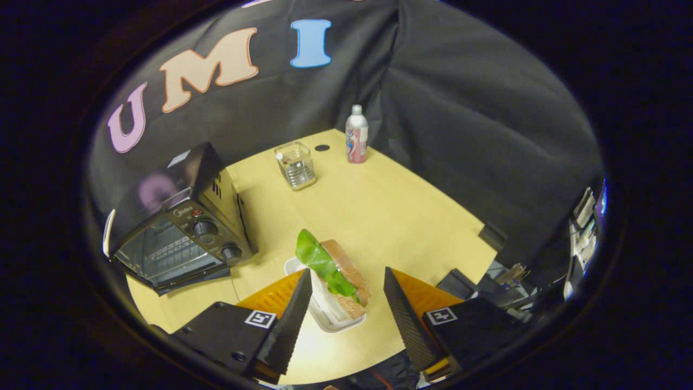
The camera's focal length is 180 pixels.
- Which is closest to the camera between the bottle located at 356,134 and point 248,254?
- point 248,254
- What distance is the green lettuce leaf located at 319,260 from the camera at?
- 16.4 cm
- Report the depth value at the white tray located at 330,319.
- 20.4 cm
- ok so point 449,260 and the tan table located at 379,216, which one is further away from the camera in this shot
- the tan table located at 379,216
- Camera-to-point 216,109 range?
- 38.6 cm
